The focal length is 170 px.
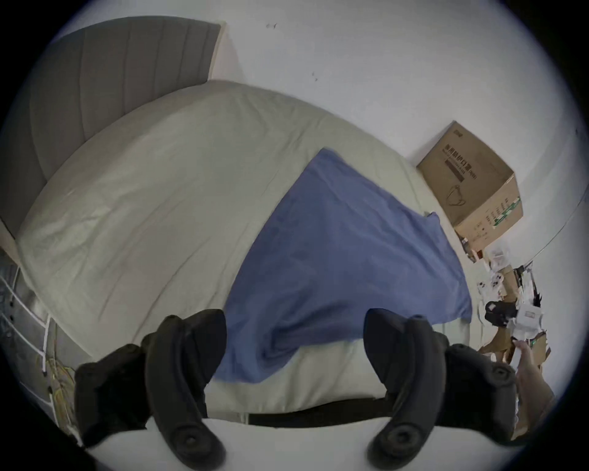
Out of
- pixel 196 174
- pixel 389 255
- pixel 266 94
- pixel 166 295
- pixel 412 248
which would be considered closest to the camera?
pixel 166 295

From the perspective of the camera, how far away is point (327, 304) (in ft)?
0.701

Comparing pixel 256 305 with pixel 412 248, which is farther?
pixel 412 248

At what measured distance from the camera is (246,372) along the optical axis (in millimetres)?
138

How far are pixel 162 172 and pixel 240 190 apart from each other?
0.477ft

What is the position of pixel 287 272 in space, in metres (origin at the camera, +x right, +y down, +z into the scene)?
(-0.009, 0.046, 0.220)

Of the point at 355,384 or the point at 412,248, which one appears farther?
the point at 412,248

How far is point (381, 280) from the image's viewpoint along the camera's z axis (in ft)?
0.884

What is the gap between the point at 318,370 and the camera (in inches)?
6.47

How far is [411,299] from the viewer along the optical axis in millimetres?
275

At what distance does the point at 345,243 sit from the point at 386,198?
0.260 meters

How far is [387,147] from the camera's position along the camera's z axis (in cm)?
90.5

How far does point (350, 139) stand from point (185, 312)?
0.769m

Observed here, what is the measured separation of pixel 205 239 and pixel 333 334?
202 millimetres

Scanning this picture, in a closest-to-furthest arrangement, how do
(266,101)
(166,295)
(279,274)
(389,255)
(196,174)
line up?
1. (166,295)
2. (279,274)
3. (196,174)
4. (389,255)
5. (266,101)

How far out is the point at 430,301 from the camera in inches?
11.55

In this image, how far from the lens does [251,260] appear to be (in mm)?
212

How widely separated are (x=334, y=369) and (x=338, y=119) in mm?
1020

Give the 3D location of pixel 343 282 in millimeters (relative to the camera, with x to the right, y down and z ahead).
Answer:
(70, 67, 241)

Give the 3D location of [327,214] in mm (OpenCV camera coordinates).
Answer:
(58, -39, 306)

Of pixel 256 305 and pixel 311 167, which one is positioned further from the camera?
pixel 311 167

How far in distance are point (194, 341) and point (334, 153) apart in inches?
20.42

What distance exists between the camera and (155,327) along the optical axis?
0.419ft
